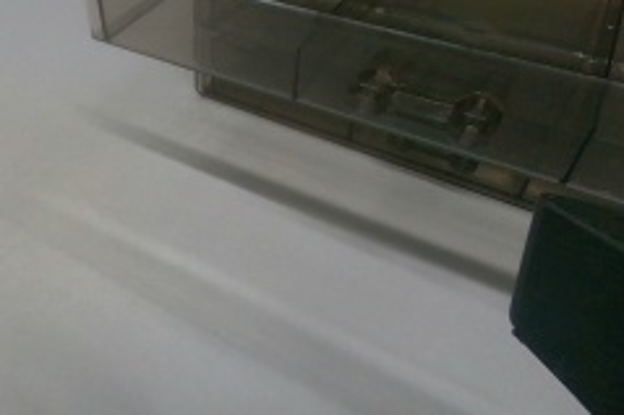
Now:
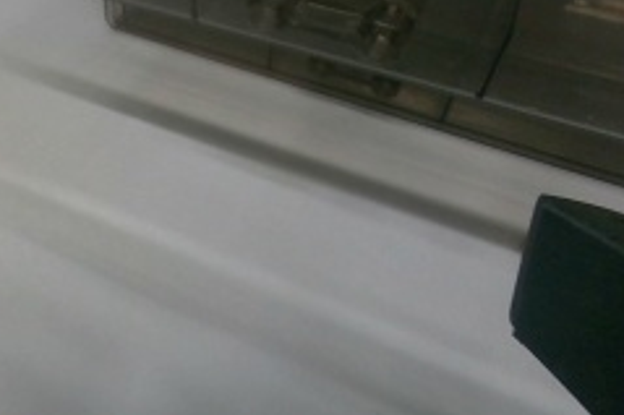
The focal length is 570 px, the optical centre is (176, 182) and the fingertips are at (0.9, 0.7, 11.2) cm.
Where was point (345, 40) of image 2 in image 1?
[438, 127]
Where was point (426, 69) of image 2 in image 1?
[509, 153]
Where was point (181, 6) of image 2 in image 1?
[282, 87]
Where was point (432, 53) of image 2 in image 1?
[515, 138]
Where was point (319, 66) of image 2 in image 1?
[399, 141]
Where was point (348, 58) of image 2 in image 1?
[434, 141]
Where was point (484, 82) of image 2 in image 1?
[568, 169]
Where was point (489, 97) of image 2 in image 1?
[572, 184]
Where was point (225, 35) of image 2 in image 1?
[316, 111]
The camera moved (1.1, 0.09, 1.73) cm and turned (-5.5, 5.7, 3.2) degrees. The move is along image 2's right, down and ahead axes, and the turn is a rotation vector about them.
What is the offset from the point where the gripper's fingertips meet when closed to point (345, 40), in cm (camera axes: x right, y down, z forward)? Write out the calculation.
Match in image 1: (438, 127)
Lens distortion: small
Without the rotation = (438, 127) rotated by (5.5, -5.7, -3.2) degrees = (371, 62)
Parallax in x = 371 − 345 = 26 px
Pixels from centre = 371 − 176 = 195 px
Depth = (focal length × move right − pixels from centre × move ahead) ÷ parallax = (570 × 1.1 − 195 × 1.73) ÷ 26 = (627 − 337.35) ÷ 26 = 289.65 ÷ 26 = 11.1 cm
Right of the camera = (x − centre x) × depth ÷ focal length = (345 − 176) × 11.1 ÷ 570 = 3.3 cm
Down from the camera = (y − centre y) × depth ÷ focal length = (40 − 182) × 11.1 ÷ 570 = -2.8 cm
From the fingertips = (right, down, depth) − fingertips = (3.3, -2.8, 11.1) − (0.9, 0.7, 11.2) = (2.4, -3.5, -0.1) cm
Is that point where the fingertips would close? no
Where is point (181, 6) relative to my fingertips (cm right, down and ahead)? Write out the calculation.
Match in image 1: (282, 87)
Lens distortion: small
Without the rotation = (282, 87) rotated by (5.5, -5.7, -3.2) degrees = (219, 27)
Parallax in x = 219 − 181 = 38 px
Pixels from centre = 219 − 176 = 43 px
Depth = (focal length × move right − pixels from centre × move ahead) ÷ parallax = (570 × 1.1 − 43 × 1.73) ÷ 38 = (627 − 74.39) ÷ 38 = 552.61 ÷ 38 = 14.5 cm
Right of the camera = (x − centre x) × depth ÷ focal length = (181 − 176) × 14.5 ÷ 570 = 0.1 cm
Down from the camera = (y − centre y) × depth ÷ focal length = (6 − 182) × 14.5 ÷ 570 = -4.5 cm
From the fingertips = (right, down, depth) − fingertips = (0.1, -4.5, 14.5) − (0.9, 0.7, 11.2) = (-0.8, -5.2, 3.3) cm
Is that point where the fingertips would close? no
